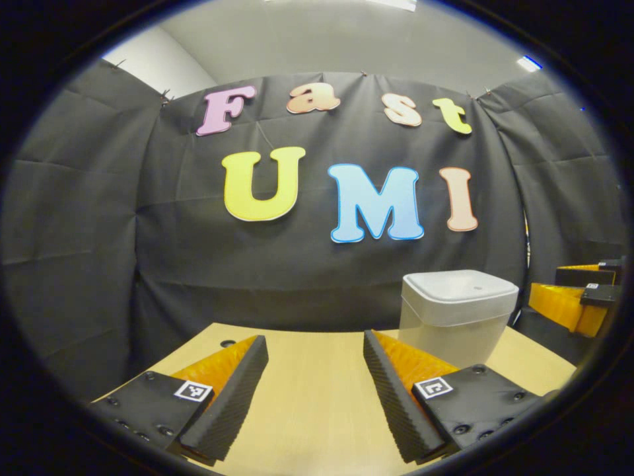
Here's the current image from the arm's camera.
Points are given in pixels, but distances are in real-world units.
<question>Estimate the distance that separates the spot at x=323, y=164 and the spot at x=477, y=249.</question>
<answer>They're about 81.4 centimeters apart.</answer>
<question>What's the camera's distance to the spot at x=323, y=164?</question>
<answer>It's roughly 81.5 centimeters from the lens.</answer>
<question>Which is farther from the spot the photo was taken from, the spot at x=462, y=313 or the spot at x=273, y=276?</question>
<answer>The spot at x=273, y=276 lies farther out.</answer>
<question>I'd like the distance from the camera to the spot at x=298, y=366.</question>
<answer>Roughly 51.8 centimeters from the viewpoint.</answer>
<question>Tell me the distance between the camera and the spot at x=341, y=164.</question>
<answer>Roughly 81.4 centimeters.</answer>
<question>How much distance separates the camera from the spot at x=451, y=118?</question>
<answer>Roughly 80.1 centimeters.</answer>
<question>I'd like the distance from the camera to the spot at x=477, y=249.</question>
<answer>About 76.9 centimeters from the camera.</answer>
